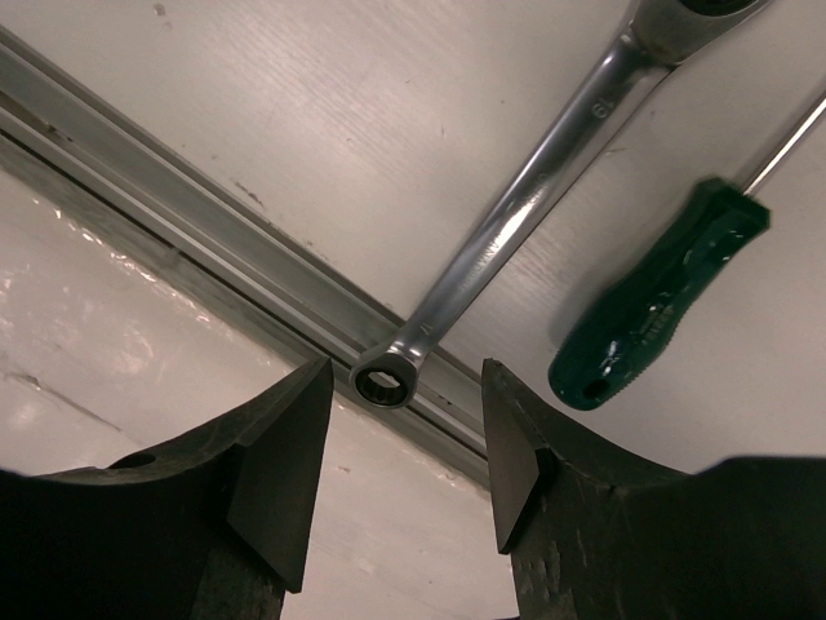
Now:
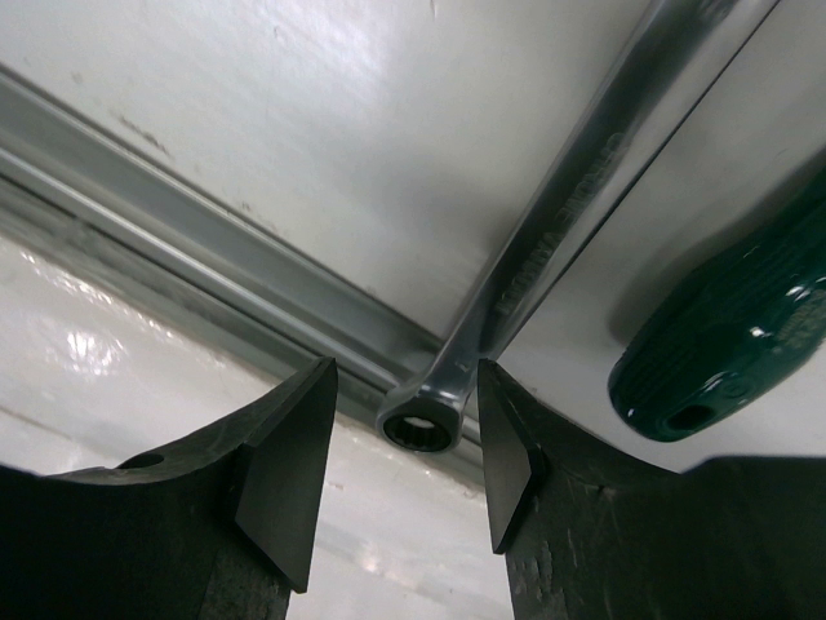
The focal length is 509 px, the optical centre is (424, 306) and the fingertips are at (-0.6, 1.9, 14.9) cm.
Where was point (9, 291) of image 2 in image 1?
[122, 296]
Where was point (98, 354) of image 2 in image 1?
[174, 350]
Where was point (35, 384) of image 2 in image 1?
[112, 377]
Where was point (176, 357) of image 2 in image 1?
[236, 353]
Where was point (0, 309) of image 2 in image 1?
[108, 311]
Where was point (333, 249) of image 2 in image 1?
[365, 274]
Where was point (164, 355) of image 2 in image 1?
[227, 351]
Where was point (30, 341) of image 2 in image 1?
[121, 339]
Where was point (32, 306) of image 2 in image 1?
[135, 309]
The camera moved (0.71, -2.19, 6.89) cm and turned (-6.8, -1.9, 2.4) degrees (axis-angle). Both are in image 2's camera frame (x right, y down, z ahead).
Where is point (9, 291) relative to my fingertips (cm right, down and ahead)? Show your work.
Match in image 1: (122, 296)
Lens distortion: small
With the camera's turn undone = (122, 296) rotated by (6.8, 1.9, -2.4) degrees = (141, 248)
Parallax in x = 141 − 9 = 132 px
Pixels from centre = 141 − 424 = -283 px
Depth = (focal length × move right − pixels from centre × move ahead) ÷ parallax = (509 × 0.71 − (-283) × 6.89) ÷ 132 = (361.39 − (-1949.87)) ÷ 132 = 2311.26 ÷ 132 = 17.5 cm
Right of the camera ≈ -14.5 cm
Down from the camera ≈ -0.5 cm
From the fingertips = (right, down, depth) − fingertips = (-14.5, -0.5, 17.5) − (-0.6, 1.9, 14.9) = (-13.9, -2.4, 2.6) cm
Between the fingers? no
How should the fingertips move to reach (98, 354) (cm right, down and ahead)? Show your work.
Match in image 1: (174, 350)
Lens distortion: small
With the camera's turn undone = (174, 350) rotated by (6.8, 1.9, -2.4) degrees = (196, 299)
Parallax in x = 196 − 98 = 98 px
Pixels from centre = 196 − 424 = -228 px
Depth = (focal length × move right − pixels from centre × move ahead) ÷ parallax = (509 × 0.71 − (-228) × 6.89) ÷ 98 = (361.39 − (-1570.92)) ÷ 98 = 1932.31 ÷ 98 = 19.7 cm
Right of the camera ≈ -12.8 cm
Down from the camera ≈ 1.9 cm
From the fingertips = (right, down, depth) − fingertips = (-12.8, 1.9, 19.7) − (-0.6, 1.9, 14.9) = (-12.2, 0.0, 4.8) cm
Between the fingers? no
